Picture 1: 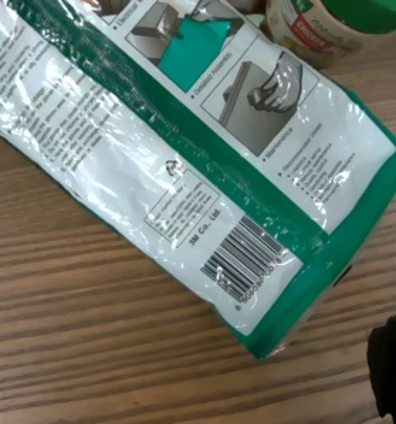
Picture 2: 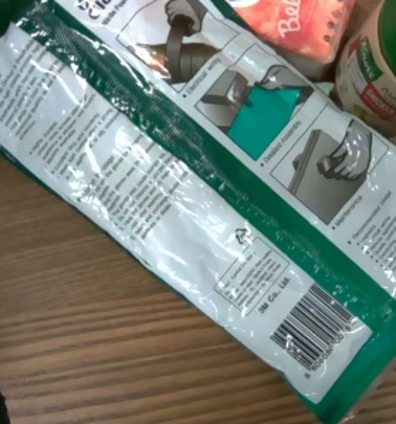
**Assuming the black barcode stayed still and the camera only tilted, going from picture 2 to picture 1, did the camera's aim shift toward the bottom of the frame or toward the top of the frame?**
toward the bottom of the frame

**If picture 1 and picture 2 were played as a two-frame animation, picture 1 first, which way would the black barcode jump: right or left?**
right

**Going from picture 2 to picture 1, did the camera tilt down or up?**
down

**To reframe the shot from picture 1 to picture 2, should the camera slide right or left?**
left

